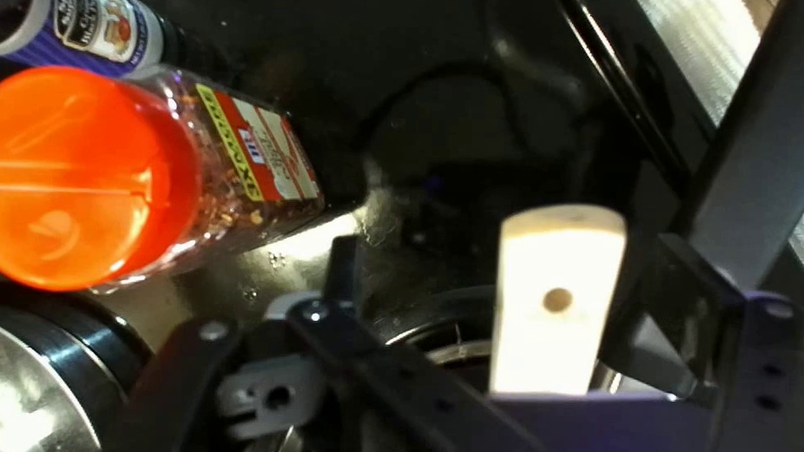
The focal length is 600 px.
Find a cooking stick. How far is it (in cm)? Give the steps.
Location: (556, 320)
Edges: (496, 296), (611, 304)
Span in pixels = √((611 - 496)² + (304 - 296)²) = 115 px
Physical span ≈ 2.6 cm
Distance from the camera = focal length · physical span / span in pixels = 600 · 2.6 / 115 = 13.6 cm
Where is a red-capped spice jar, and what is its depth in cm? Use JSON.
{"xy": [71, 181], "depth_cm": 14.9}
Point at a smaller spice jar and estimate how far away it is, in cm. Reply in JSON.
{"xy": [88, 24], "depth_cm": 24.2}
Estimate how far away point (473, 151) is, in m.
0.289
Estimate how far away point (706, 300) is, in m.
0.134
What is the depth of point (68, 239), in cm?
14.9
